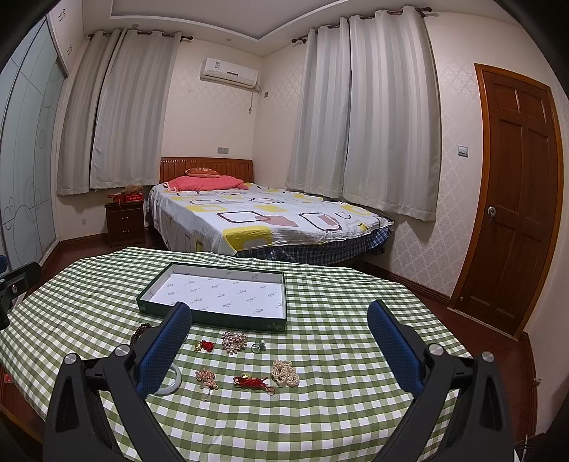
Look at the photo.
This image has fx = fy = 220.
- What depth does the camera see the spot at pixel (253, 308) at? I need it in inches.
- 19.1 inches
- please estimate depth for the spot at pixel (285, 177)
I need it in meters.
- 2.694 meters
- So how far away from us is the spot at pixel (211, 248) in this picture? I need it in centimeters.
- 87.9 centimeters
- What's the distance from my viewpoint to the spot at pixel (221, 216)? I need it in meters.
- 1.027 meters
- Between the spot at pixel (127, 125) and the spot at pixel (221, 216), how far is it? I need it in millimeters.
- 2080 millimeters
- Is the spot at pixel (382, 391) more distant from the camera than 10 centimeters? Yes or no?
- yes
